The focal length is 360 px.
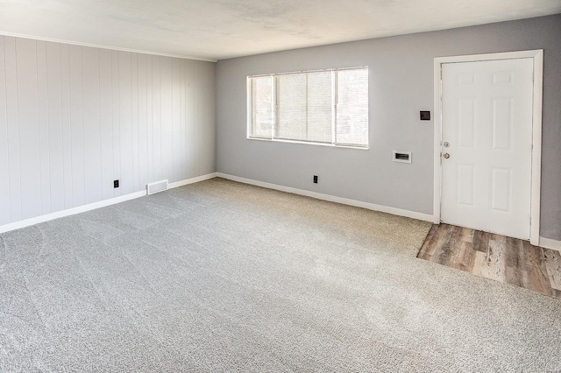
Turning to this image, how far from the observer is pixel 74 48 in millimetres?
4887

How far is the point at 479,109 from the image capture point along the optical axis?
414cm

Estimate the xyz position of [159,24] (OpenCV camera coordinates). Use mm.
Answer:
(-1289, -1729, 3834)

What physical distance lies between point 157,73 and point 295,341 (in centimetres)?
515

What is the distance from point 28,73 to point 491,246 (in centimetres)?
580

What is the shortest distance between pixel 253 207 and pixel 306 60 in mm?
2444

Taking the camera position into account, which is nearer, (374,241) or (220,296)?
(220,296)

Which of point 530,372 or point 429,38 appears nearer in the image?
point 530,372

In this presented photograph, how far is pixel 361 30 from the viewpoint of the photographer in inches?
167

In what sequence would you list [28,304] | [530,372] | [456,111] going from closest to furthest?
[530,372], [28,304], [456,111]

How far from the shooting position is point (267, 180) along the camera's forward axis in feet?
21.4

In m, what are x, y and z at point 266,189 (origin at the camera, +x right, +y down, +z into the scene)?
(-0.24, 0.05, 6.41)

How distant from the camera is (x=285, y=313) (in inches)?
103

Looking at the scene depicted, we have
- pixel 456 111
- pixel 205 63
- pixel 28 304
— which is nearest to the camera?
pixel 28 304

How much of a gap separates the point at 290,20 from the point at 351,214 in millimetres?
2612

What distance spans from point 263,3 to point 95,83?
327cm

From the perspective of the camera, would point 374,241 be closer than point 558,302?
No

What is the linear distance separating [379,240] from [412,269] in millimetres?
742

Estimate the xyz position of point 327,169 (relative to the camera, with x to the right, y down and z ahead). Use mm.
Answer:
(739, -269, 5652)

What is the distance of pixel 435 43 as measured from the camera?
170 inches

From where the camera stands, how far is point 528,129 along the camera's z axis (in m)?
3.84

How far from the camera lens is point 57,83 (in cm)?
474

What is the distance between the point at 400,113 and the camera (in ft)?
15.6
